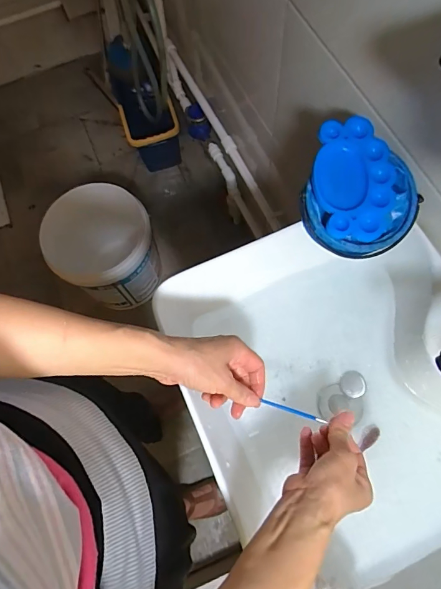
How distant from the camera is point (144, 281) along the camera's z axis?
1.255 metres

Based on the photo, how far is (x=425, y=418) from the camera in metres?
0.519

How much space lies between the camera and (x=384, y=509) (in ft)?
1.643

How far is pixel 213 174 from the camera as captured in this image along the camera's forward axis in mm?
1510

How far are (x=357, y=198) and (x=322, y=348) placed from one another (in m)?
0.218

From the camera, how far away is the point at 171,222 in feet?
5.208

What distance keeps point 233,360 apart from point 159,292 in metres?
0.154

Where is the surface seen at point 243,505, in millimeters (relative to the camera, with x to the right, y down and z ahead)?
(27, 243, 454)

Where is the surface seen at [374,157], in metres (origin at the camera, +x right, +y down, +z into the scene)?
(0.188, -0.167, 0.480)

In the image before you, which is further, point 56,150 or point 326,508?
point 56,150

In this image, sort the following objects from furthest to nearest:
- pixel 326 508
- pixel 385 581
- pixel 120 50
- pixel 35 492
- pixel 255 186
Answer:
pixel 120 50 → pixel 255 186 → pixel 385 581 → pixel 326 508 → pixel 35 492

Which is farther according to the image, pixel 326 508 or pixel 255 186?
pixel 255 186

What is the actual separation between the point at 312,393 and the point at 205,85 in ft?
4.017

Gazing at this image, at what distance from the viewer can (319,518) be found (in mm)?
351

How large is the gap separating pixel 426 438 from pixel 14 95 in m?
2.131

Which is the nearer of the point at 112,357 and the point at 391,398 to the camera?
the point at 112,357

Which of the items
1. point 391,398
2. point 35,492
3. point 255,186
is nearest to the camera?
point 35,492

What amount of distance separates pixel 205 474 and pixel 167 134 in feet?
3.733

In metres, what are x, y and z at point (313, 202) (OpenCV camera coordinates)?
(0.116, -0.114, 0.489)

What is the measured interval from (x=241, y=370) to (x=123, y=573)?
0.717 feet

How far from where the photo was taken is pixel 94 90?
1802 mm

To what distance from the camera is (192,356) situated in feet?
1.267

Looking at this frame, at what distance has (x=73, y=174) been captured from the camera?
157.1 cm
